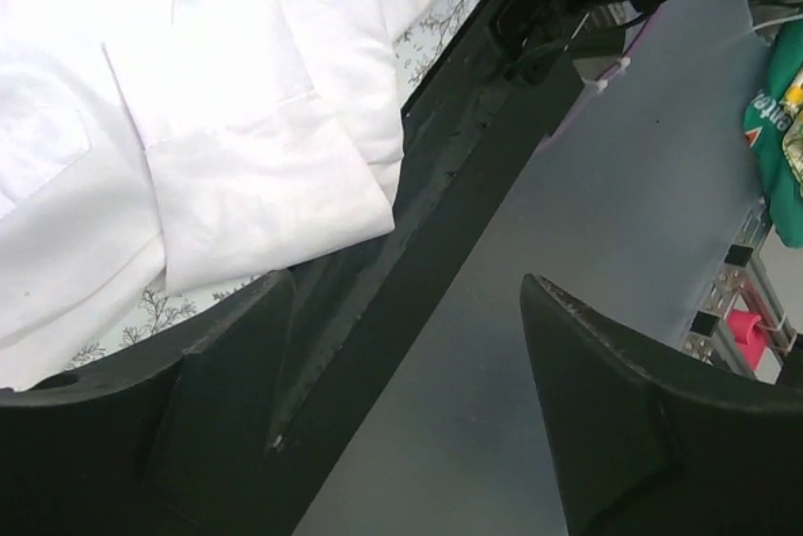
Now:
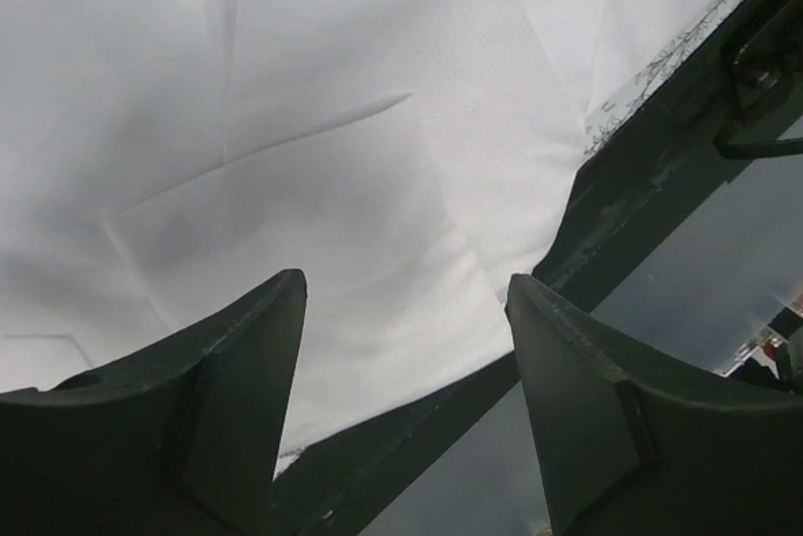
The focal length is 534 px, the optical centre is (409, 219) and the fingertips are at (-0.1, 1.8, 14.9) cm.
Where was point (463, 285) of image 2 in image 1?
[334, 143]
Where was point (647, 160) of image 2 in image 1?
[470, 103]
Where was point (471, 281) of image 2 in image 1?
[342, 145]
